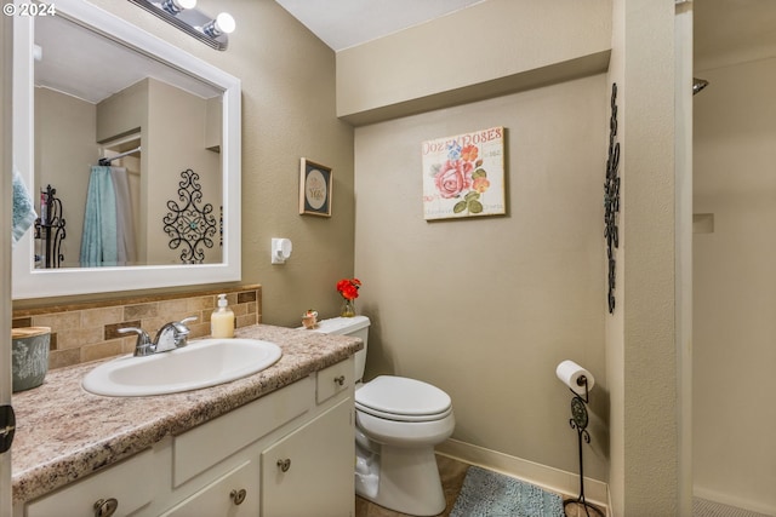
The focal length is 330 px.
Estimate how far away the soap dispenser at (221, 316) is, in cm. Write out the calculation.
Edges: (222, 293), (222, 338)
Physical size ≈ 17.2 cm
Size in the image = 338 - 293 = 45 px
Distance = focal length * physical size / size in the image = 330 * 17.2 / 45 = 126.1 cm
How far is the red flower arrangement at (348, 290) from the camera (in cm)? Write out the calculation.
Edges: (336, 285), (361, 285)
Physical size ≈ 15.4 cm
Size in the image = 361 - 336 = 25 px
Distance = focal length * physical size / size in the image = 330 * 15.4 / 25 = 203.3 cm
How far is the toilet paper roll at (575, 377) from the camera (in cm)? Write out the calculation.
Edges: (559, 363), (591, 389)
Physical size ≈ 18.1 cm
Size in the image = sqrt((591 - 559)^2 + (389 - 363)^2) = 41 px
Distance = focal length * physical size / size in the image = 330 * 18.1 / 41 = 145.7 cm
